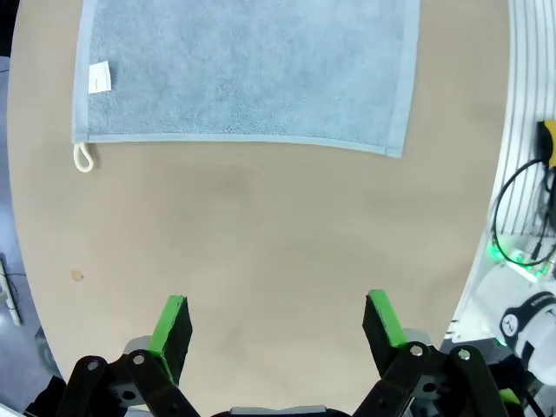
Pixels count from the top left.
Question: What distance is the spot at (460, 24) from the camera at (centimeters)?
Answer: 25.4 centimeters.

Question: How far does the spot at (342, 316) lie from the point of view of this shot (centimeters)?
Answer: 35.7 centimeters.

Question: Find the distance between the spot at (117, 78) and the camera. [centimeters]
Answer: 27.0 centimeters.

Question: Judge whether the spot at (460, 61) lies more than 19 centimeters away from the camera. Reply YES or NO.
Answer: YES.

